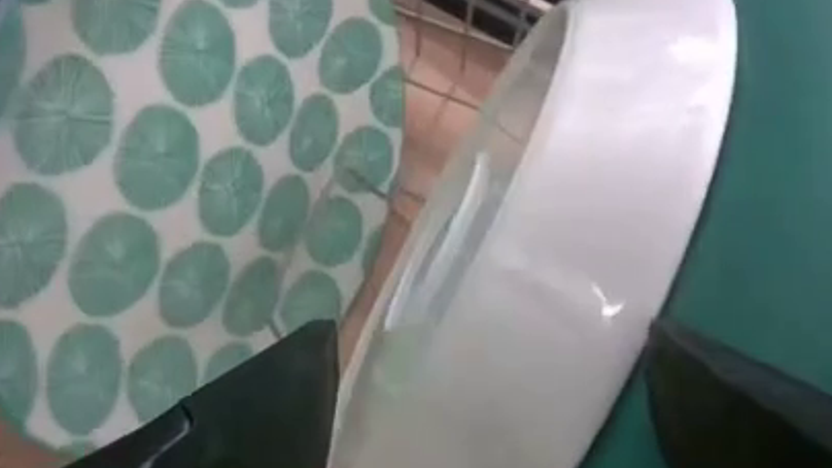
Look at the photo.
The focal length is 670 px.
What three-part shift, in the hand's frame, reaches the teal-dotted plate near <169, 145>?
left 10.1 centimeters / up 0.8 centimeters / forward 11.4 centimeters
